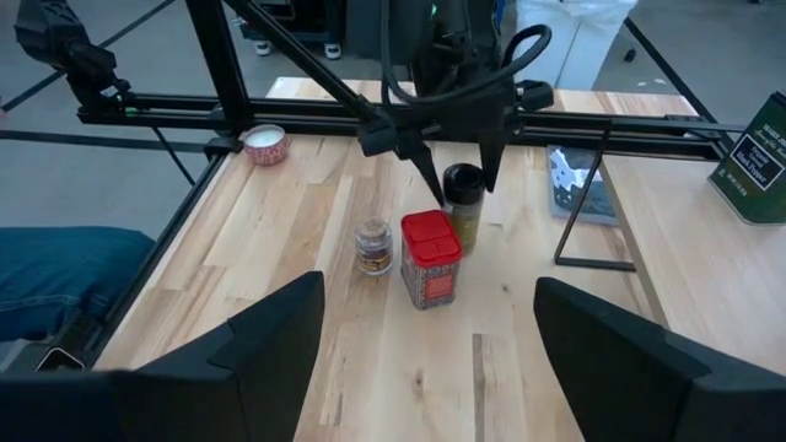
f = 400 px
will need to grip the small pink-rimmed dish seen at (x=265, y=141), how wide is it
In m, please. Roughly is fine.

0.06 m.

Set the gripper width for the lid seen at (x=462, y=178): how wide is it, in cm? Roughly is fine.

4 cm.

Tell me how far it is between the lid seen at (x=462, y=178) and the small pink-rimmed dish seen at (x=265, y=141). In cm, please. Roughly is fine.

31 cm.

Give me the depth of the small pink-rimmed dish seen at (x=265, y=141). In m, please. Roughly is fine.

0.57 m.

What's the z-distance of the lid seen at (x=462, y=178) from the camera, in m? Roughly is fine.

0.41 m.

